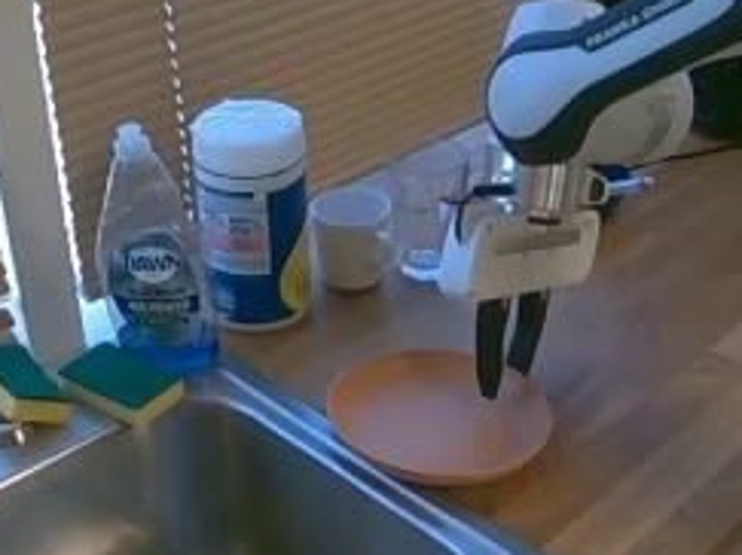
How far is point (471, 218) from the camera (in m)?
1.008
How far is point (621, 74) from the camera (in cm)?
85.4
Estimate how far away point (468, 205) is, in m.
1.006
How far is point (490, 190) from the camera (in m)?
1.022
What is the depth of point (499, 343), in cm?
107.2
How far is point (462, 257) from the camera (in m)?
1.008
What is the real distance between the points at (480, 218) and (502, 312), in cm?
10.4
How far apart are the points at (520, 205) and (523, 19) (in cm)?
15.6
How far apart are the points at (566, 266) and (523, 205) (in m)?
0.106
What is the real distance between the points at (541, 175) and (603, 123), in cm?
13.1
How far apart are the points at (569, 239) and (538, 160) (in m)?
0.209
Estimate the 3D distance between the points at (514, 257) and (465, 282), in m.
0.064
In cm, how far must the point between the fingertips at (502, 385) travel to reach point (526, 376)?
2.5
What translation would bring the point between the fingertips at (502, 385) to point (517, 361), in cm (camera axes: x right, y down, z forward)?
1.5, -2.1, 1.1
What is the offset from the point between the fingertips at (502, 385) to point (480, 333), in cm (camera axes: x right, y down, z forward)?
-2.3, -4.9, -3.4
